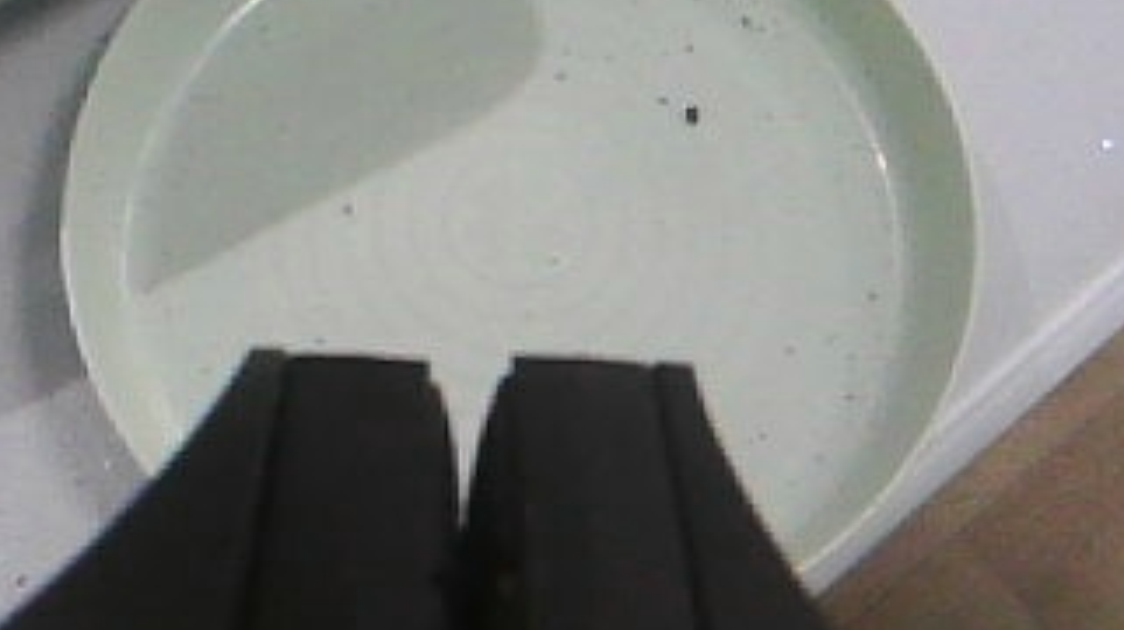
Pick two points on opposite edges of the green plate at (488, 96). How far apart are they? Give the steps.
Actual size ~ 18.4 cm
Edge pixels: (85, 103), (971, 243)
Size in pixels = sqrt((971 - 85)**2 + (243 - 103)**2) = 897 px
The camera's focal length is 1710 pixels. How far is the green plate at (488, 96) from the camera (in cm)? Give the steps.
Depth = focal length * actual size / size in pixels = 1710 * 18.4 / 897 = 35.1 cm
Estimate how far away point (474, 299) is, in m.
0.354
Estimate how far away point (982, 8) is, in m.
0.395
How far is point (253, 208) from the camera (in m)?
0.362
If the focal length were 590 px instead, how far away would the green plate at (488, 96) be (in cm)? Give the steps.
Depth = focal length * actual size / size in pixels = 590 * 18.4 / 897 = 12.1 cm
